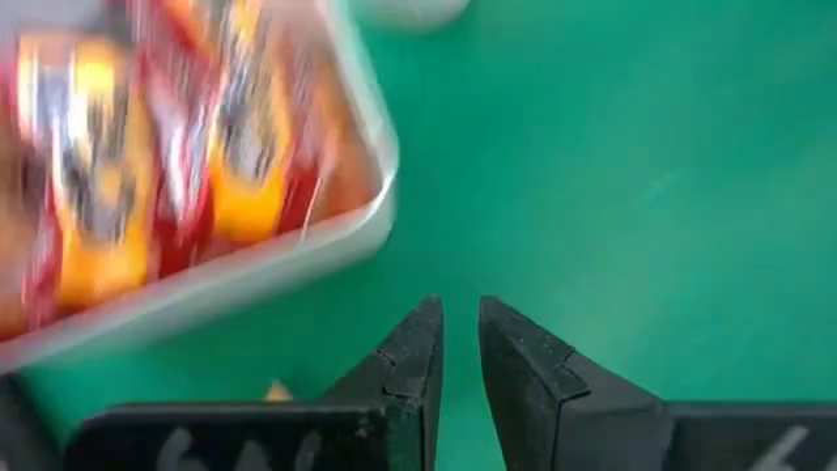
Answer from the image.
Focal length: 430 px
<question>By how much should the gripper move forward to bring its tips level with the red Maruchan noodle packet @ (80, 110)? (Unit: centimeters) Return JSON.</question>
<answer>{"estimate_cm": 7.9}</answer>
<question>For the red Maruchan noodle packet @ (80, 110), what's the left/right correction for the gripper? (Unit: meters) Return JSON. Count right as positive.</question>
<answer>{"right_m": -0.148}</answer>
